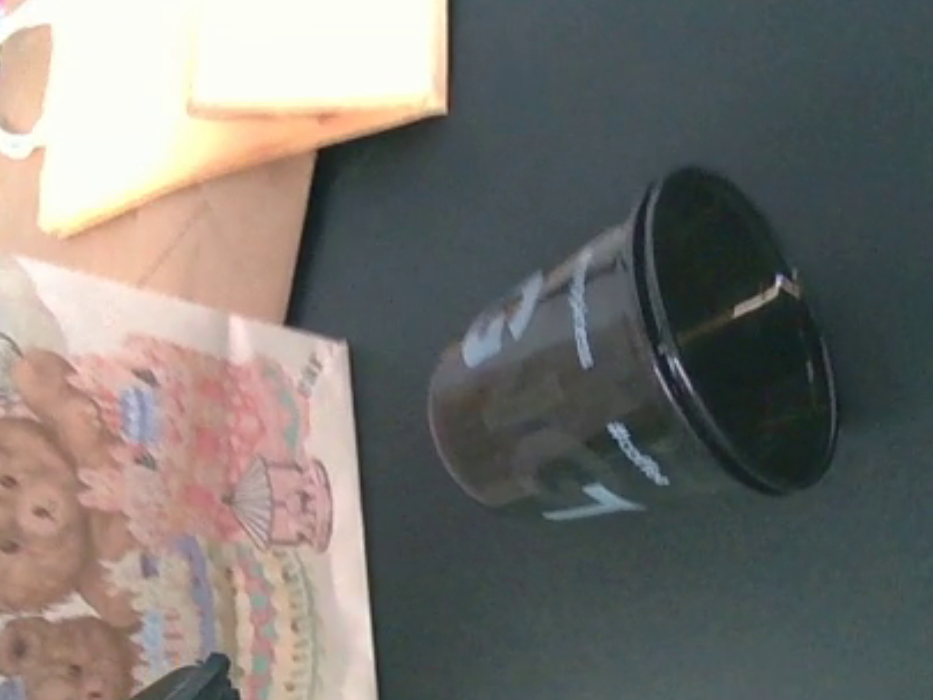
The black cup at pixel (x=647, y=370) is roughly 7 centimeters across.
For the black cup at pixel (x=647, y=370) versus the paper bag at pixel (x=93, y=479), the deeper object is the paper bag.
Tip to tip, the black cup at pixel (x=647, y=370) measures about 11 centimeters.
